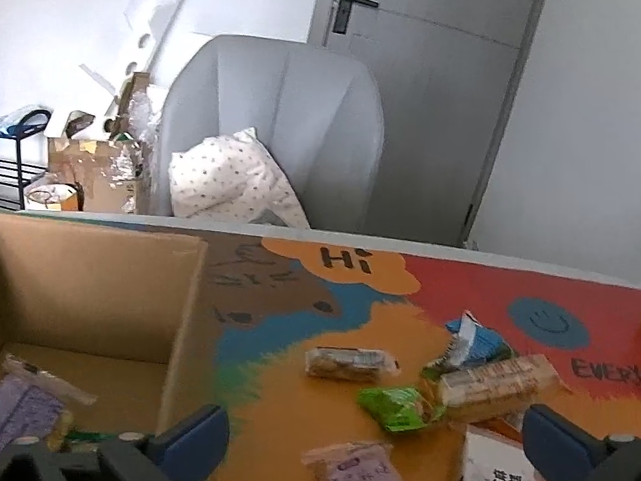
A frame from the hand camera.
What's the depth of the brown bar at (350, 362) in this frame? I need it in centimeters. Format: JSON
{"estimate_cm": 33.3}
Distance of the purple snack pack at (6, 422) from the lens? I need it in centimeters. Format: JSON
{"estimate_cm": 18.5}
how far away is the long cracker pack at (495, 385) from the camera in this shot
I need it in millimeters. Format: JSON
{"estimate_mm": 319}
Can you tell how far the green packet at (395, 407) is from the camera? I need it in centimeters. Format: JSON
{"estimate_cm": 29.5}
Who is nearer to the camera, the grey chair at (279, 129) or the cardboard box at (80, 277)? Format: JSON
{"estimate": "cardboard box"}
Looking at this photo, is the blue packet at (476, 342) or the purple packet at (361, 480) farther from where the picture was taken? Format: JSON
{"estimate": "blue packet"}
